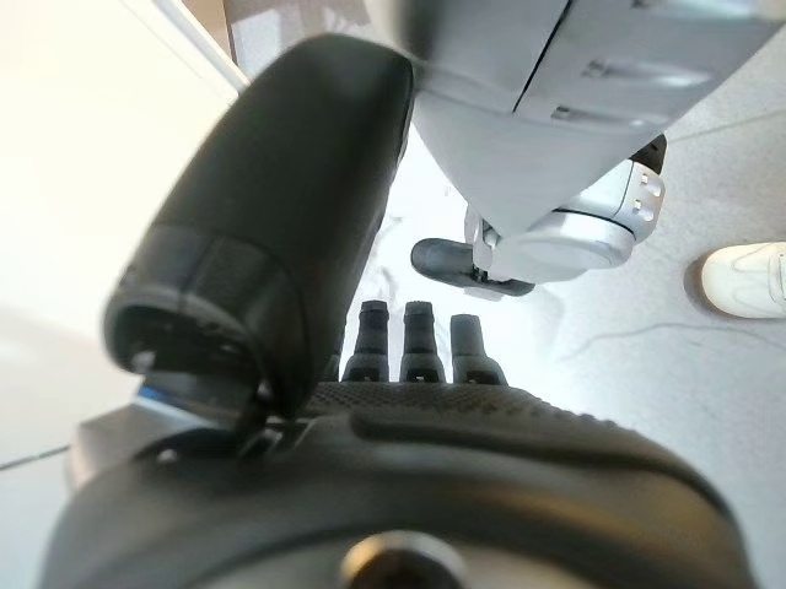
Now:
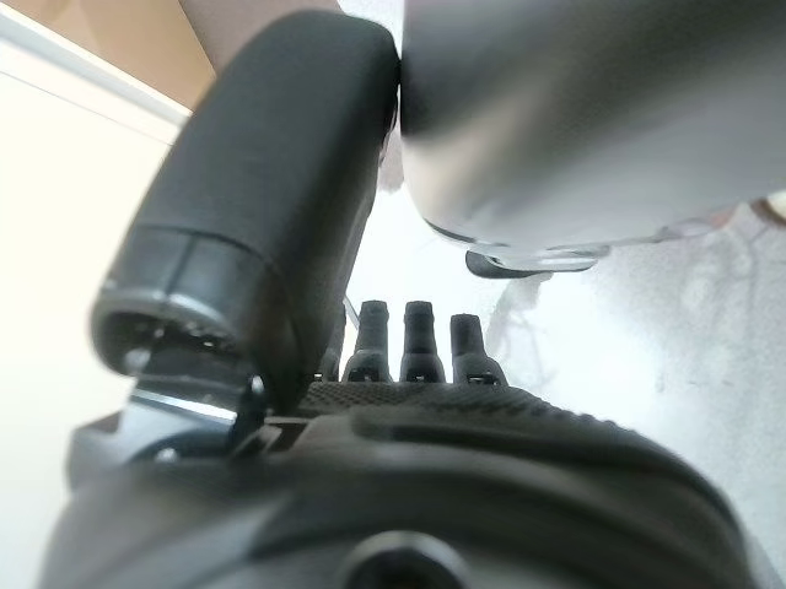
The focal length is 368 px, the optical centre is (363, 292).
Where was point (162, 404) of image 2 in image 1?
moved
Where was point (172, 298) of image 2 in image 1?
moved
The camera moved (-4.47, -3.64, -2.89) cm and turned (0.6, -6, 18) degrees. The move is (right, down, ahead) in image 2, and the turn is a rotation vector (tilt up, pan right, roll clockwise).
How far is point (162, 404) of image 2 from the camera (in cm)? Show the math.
Same point in image 1: it moved, so can't triangulate
Estimated depth ≈ 5.0 cm
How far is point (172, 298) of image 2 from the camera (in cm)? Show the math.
Same point in image 1: it moved, so can't triangulate
Estimated depth ≈ 4.2 cm
